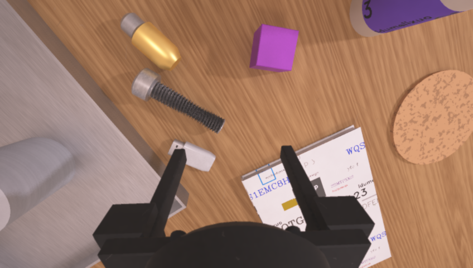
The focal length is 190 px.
3 cm forward along the gripper axis — would that still leave it short of the book at (329,177)? Yes or no? yes
2 cm forward along the gripper axis — would that still leave it short of the bolt at (160,92)? Yes or no? yes
2 cm forward along the gripper axis — would that still leave it short of the tray at (77,129)? Yes or no? yes
8 cm forward along the gripper axis — would that still leave it short of the plug at (150,42)? Yes or no? no
